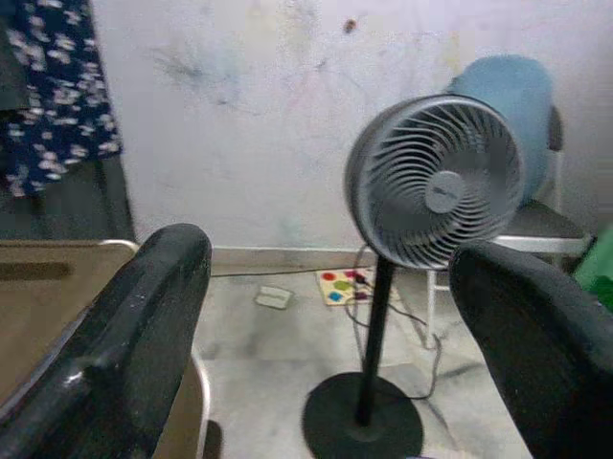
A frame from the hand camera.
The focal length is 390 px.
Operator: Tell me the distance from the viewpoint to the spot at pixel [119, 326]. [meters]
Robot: 0.060 meters
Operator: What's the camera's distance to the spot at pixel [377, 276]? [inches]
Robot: 29.3 inches
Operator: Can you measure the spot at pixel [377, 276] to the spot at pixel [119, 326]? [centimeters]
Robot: 70.8 centimeters
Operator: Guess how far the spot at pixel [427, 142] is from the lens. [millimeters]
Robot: 536 millimeters
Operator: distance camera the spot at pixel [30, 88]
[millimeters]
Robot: 769 millimeters
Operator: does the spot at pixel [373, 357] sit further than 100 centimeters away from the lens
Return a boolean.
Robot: False
